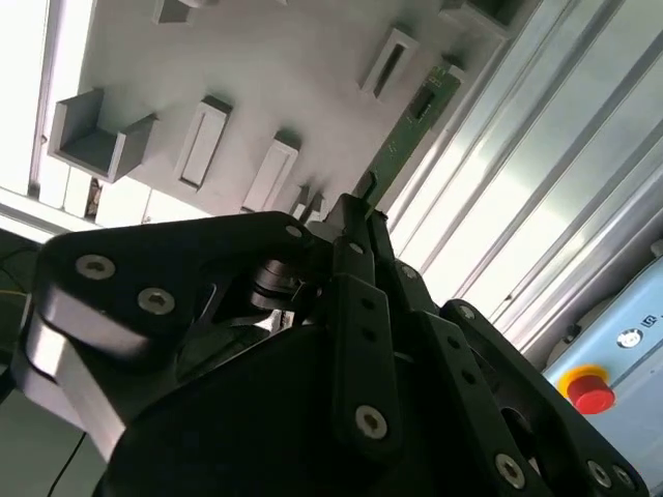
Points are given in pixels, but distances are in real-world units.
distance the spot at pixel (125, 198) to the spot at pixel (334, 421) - 10.9 in
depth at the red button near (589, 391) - 11.7 in
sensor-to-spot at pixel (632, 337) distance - 11.5 in
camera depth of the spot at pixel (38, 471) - 50.4 in
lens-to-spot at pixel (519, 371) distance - 4.0 in
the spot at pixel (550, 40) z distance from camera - 9.3 in
